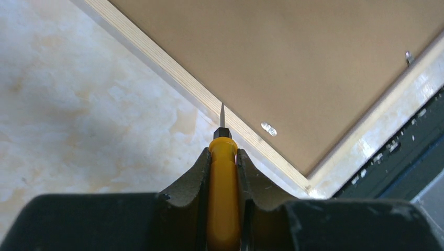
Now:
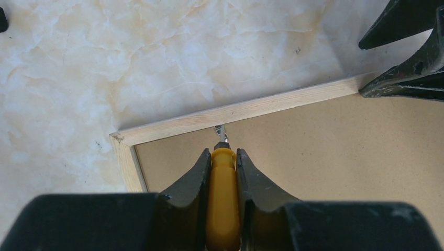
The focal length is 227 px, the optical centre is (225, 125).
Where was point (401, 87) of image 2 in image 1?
out of view
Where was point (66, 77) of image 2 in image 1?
out of view
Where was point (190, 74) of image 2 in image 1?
out of view
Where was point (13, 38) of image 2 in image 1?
out of view
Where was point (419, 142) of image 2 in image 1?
out of view
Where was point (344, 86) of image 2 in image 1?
out of view
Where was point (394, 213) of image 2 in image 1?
on the gripper
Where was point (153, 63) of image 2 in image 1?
out of view
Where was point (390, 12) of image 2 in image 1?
out of view
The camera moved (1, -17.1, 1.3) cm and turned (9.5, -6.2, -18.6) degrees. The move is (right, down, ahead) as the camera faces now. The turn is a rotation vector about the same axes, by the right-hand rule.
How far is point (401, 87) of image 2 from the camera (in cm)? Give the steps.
In image 1: out of view, so can't triangulate
Depth by eye ~ 17.7 cm
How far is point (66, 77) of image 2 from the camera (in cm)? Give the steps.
In image 1: out of view, so can't triangulate
Depth by eye ~ 21.8 cm
